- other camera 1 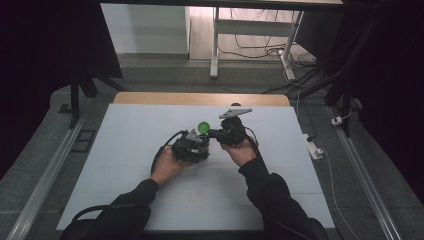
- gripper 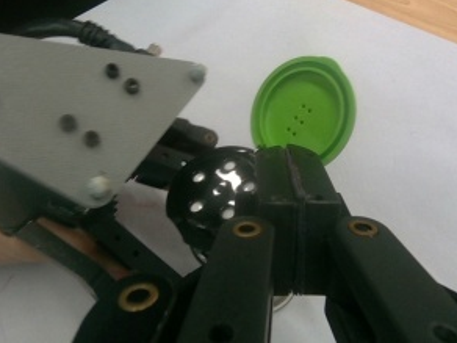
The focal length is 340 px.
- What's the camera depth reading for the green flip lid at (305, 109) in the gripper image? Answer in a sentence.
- The camera's distance to the green flip lid at (305, 109) in the gripper image comes out to 0.108 meters.
